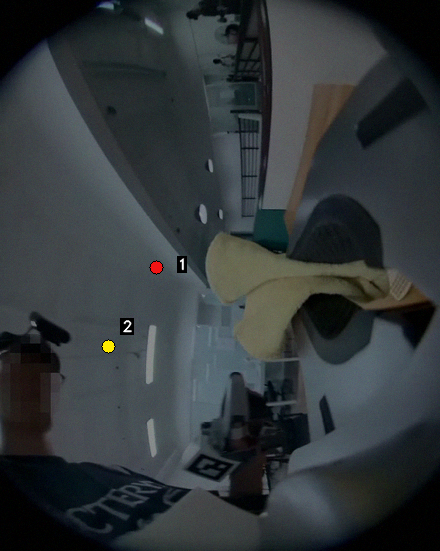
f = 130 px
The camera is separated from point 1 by 265 cm.
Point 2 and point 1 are 202 cm apart.
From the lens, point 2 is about 199 cm away.
